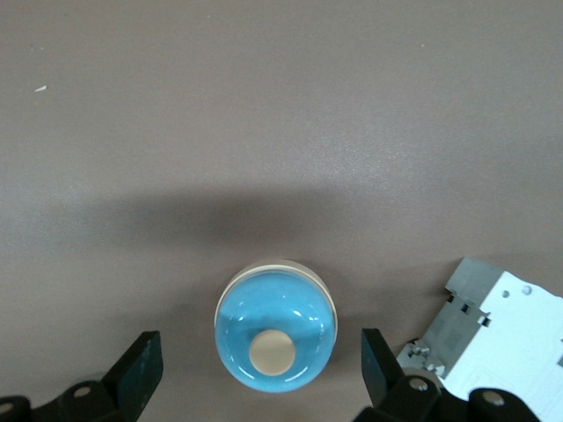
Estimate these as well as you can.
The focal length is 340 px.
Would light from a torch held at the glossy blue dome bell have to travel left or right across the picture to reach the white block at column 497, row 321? Right
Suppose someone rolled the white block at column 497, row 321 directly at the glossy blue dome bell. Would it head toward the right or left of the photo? Left
